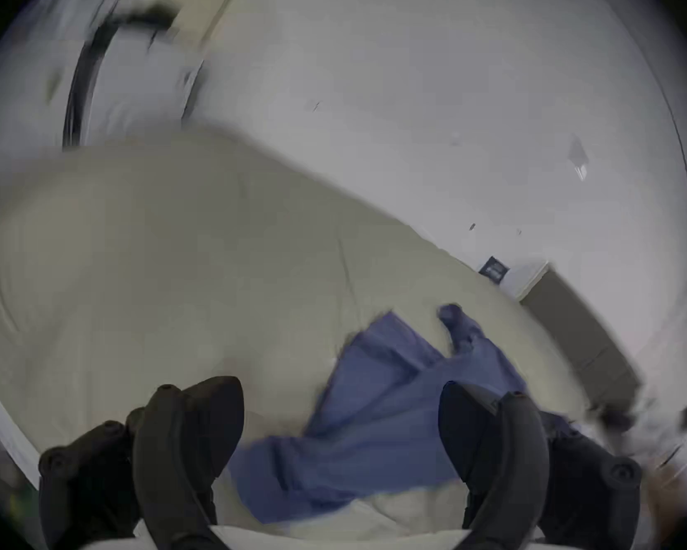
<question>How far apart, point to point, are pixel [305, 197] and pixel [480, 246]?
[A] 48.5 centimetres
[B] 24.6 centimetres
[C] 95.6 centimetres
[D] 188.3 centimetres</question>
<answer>C</answer>
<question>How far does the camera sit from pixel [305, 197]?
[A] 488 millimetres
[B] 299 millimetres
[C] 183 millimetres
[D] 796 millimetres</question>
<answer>D</answer>
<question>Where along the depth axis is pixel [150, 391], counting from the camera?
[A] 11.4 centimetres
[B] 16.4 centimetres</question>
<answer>B</answer>
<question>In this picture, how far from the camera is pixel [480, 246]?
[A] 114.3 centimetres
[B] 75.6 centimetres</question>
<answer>A</answer>
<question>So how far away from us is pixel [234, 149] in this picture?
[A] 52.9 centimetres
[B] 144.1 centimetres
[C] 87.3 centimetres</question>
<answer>C</answer>
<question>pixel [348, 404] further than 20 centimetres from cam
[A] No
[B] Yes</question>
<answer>B</answer>
